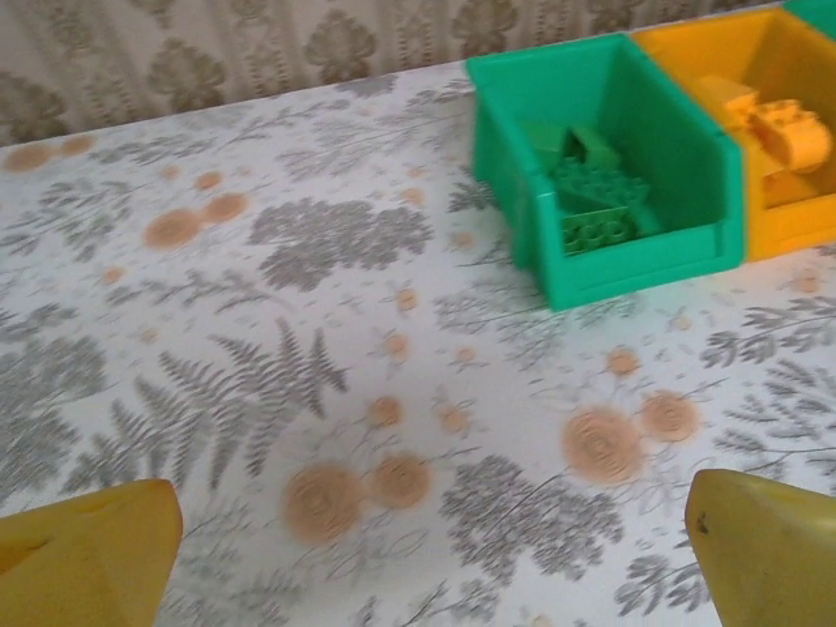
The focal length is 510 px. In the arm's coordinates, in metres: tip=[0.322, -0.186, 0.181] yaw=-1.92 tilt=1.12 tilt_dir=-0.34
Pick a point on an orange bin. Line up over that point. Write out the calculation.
Orange bin: pixel (790, 229)
Going straight down, the gripper lands at: (441, 622)
Error right in the picture ≈ 0.211 m
Error up in the picture ≈ 0.190 m
Picture right, in the arm's axes = (cos(yaw), sin(yaw)) = (cos(-1.92), sin(-1.92)) = (-0.342, -0.940)
Picture up, in the arm's axes = (-sin(yaw), cos(yaw)) = (0.940, -0.342)
Move = error right × picture right + error up × picture up = 0.211 × (-0.342, -0.940) + 0.190 × (0.940, -0.342) = (0.106, -0.263) m
New position = tip + move = (0.322, -0.186) + (0.106, -0.263) = (0.428, -0.449) m
Distance to move = √(0.106² + (-0.263)²) = 0.284 m
Lined up before moving (within 0.02 m)? 0.284 ≥ 0.02, so no
